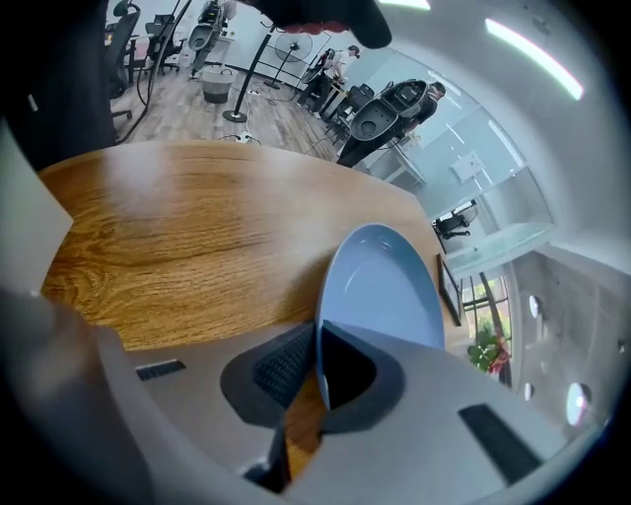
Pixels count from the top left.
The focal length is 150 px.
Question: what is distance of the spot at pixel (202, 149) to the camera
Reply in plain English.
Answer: The depth is 11.8 centimetres.

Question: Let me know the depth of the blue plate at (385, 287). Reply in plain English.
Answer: Roughly 17.1 centimetres from the viewpoint.

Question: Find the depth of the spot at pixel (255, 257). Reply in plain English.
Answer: 11.2 centimetres from the camera.

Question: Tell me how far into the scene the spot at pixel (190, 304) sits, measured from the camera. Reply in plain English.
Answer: Approximately 7.5 centimetres.

